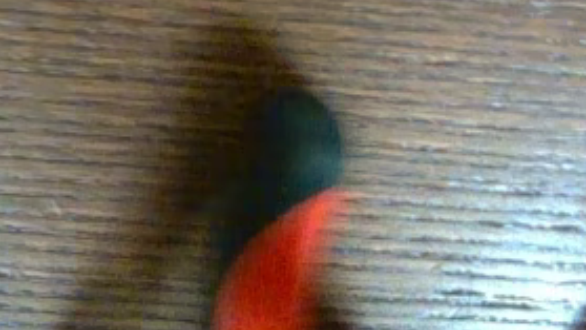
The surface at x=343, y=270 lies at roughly 0.09 m from the camera.
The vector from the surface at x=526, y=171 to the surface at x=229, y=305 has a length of 0.04 m.
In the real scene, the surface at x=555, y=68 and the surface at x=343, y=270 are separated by 0.04 m, point to point.
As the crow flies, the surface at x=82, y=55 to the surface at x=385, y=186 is 0.04 m.
